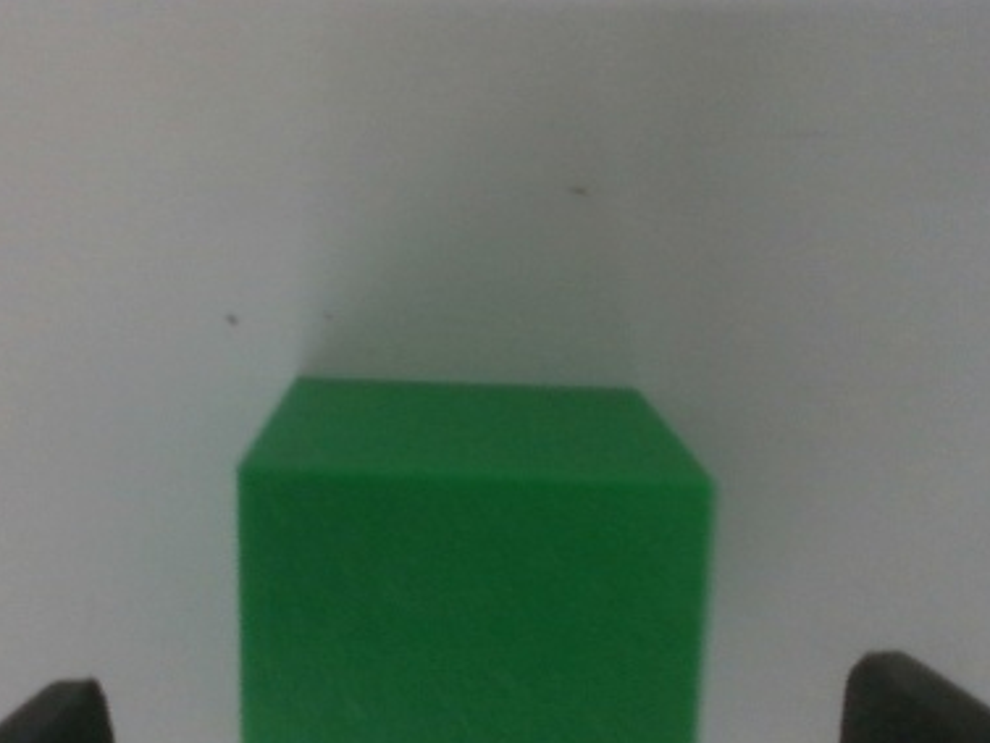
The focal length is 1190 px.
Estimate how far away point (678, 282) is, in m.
0.16
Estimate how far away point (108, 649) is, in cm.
17.8
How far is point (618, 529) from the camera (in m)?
0.12
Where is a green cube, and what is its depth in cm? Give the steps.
Pixel: (476, 521)
Opposite edges: (242, 636), (699, 651)
Span in the image = sqrt((699 - 242)^2 + (651 - 636)^2) = 457 px
Actual span: about 4.8 cm
Distance = focal length * actual span / span in the image = 1190 * 4.8 / 457 = 12.5 cm
